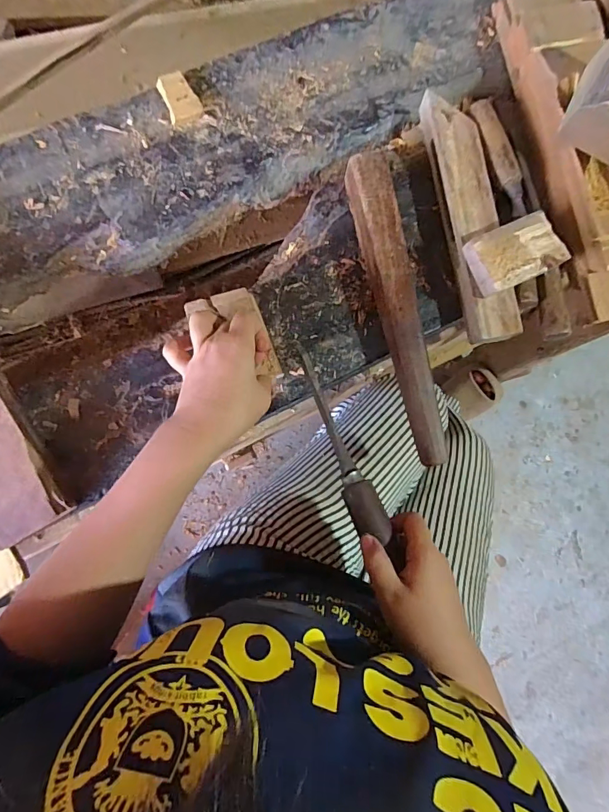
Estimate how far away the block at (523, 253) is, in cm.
44.8
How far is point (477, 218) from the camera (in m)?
0.467
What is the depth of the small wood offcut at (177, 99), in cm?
48.1
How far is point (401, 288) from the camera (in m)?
0.438
